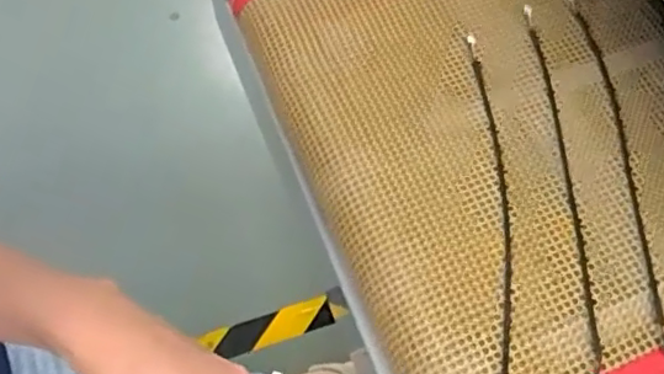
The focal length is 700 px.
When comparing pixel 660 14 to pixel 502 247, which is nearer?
pixel 502 247

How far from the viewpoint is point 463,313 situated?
41.7cm

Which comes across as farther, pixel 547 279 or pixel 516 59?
pixel 516 59

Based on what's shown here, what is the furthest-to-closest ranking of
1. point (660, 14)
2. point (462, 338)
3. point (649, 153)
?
point (660, 14)
point (649, 153)
point (462, 338)

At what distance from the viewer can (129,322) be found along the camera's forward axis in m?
0.36

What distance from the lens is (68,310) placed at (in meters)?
0.35

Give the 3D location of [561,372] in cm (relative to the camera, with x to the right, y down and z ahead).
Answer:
(13.1, 10.5, 40.0)

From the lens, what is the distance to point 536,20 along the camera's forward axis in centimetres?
53.3

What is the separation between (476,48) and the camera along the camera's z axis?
1.686 feet

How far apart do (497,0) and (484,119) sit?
4.66 inches

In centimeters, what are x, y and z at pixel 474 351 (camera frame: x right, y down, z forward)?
(8.3, 9.4, 40.5)

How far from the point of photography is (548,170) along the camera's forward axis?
0.47m

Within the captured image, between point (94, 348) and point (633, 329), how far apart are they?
29.8 centimetres

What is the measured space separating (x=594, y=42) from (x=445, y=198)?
182mm

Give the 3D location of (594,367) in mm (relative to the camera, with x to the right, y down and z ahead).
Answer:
(150, 103, 400)

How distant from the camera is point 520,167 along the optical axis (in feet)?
1.54

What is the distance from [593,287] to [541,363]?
6.1 cm

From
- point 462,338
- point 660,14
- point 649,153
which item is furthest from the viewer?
point 660,14

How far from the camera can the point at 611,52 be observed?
1.684 feet

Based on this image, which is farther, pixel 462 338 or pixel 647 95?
pixel 647 95

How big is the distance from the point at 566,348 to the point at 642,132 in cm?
17.4

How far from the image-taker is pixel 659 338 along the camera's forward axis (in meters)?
0.41

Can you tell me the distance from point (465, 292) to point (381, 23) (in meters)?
0.22
